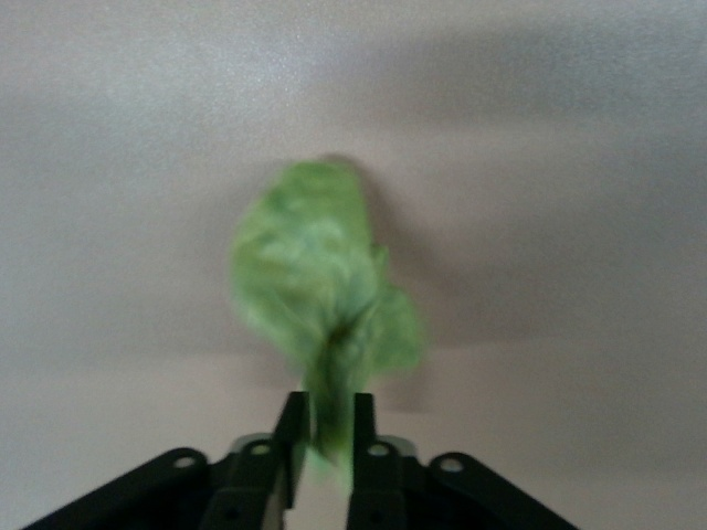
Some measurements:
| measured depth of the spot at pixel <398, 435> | 24.7 cm |
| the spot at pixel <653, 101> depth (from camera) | 17.0 cm |
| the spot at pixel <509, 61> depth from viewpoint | 16.7 cm |
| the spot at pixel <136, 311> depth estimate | 22.4 cm |
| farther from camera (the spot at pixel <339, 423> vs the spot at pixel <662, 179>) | the spot at pixel <662, 179> |
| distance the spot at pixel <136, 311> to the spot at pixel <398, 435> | 16.0 cm |
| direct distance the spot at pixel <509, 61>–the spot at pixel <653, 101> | 6.0 cm |
